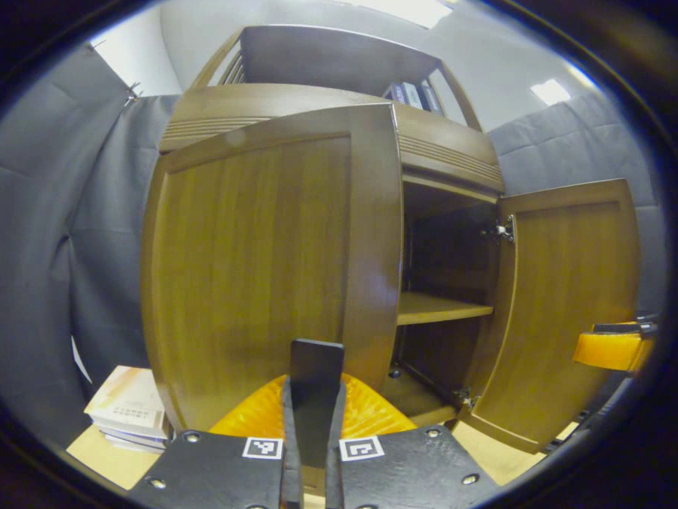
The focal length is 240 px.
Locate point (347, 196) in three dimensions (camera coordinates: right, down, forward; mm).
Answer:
(7, -47, 164)

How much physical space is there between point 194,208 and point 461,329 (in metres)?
0.555

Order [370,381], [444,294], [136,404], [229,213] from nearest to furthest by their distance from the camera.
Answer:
[370,381]
[229,213]
[136,404]
[444,294]

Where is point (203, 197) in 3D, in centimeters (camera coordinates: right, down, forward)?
(-12.2, -6.1, 18.8)

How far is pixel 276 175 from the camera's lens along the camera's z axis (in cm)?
17.4

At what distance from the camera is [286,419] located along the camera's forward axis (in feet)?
0.266

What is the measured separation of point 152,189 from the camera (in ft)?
0.671

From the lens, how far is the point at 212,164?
0.615 ft

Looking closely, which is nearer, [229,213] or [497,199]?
[229,213]

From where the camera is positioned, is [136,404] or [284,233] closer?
[284,233]

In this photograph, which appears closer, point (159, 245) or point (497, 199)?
point (159, 245)

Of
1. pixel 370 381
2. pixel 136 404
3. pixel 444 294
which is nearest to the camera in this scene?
pixel 370 381

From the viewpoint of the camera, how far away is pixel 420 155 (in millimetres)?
334

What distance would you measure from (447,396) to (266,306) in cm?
55.3

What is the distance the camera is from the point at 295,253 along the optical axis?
168 mm

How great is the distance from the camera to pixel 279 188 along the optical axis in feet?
0.568

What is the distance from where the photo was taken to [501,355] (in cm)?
33.1

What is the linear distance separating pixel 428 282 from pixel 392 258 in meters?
0.526

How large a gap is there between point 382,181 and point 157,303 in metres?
0.254

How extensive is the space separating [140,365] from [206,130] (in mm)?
896

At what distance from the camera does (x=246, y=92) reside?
26.9 centimetres

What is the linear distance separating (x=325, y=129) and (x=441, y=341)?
0.589 metres

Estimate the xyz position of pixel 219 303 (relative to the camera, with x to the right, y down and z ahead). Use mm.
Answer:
(-99, 46, 178)
